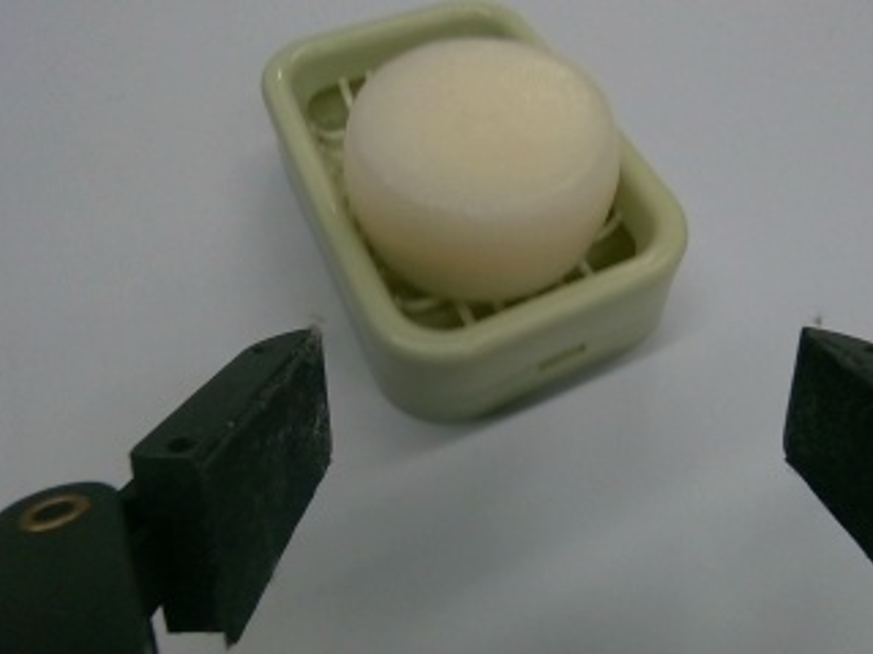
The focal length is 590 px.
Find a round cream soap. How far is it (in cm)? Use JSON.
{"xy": [481, 164], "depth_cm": 13.4}
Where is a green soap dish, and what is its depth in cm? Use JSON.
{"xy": [626, 295], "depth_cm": 14.0}
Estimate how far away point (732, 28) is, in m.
0.24
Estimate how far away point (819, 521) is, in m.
0.14
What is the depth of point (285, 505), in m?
0.08
